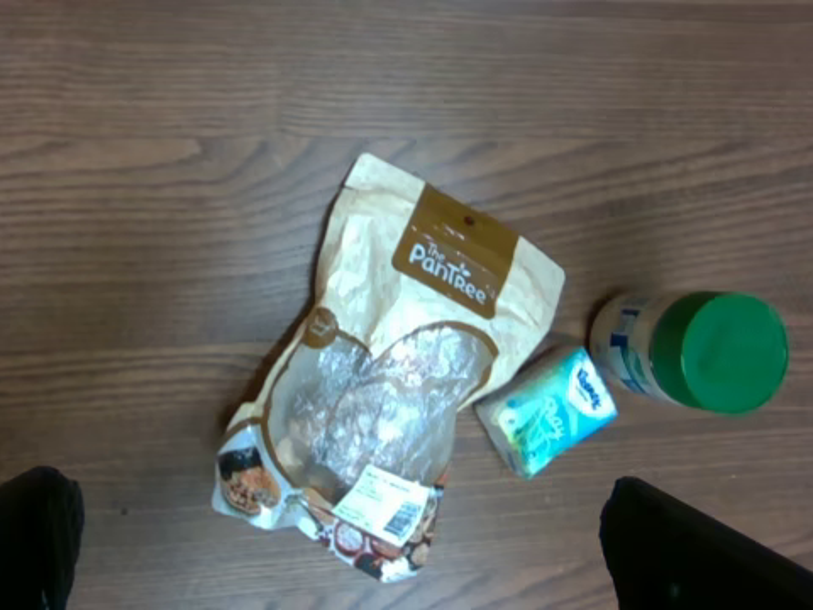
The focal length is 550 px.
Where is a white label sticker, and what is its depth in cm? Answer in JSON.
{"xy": [381, 507], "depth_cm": 30.6}
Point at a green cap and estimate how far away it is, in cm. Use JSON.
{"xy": [720, 353], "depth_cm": 28.8}
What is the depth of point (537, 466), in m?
0.33
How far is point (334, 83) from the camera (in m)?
0.34
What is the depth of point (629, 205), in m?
0.37
